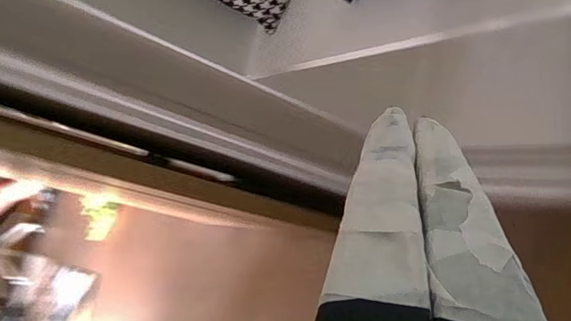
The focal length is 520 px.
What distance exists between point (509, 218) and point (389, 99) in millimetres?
386

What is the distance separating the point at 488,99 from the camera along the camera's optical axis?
3.508 ft

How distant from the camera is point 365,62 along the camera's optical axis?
115.5 centimetres

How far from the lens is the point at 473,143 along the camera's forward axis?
106.6 cm

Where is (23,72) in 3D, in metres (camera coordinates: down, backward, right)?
(-0.133, -0.844, -0.390)

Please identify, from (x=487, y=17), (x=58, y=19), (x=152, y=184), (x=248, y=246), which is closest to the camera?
(x=487, y=17)

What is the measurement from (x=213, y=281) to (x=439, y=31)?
146.1cm

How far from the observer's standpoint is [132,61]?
0.88 m

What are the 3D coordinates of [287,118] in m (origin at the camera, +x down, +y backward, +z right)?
(-0.084, -1.058, 0.007)

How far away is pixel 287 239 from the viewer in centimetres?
160.2

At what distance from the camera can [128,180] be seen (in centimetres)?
100.2

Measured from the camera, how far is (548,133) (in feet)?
3.08

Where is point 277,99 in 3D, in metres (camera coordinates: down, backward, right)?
(-0.121, -1.043, -0.012)

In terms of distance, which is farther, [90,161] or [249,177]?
[249,177]

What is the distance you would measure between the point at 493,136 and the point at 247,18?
0.55 m

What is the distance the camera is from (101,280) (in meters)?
2.70

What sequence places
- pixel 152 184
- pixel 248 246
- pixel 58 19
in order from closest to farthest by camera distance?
pixel 58 19, pixel 152 184, pixel 248 246

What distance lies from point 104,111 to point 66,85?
9.5 centimetres

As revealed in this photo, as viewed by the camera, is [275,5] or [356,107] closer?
[275,5]

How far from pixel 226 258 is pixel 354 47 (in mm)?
1253

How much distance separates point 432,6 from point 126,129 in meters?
0.64

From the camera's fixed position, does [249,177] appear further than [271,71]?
Yes

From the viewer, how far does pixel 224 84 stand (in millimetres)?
977
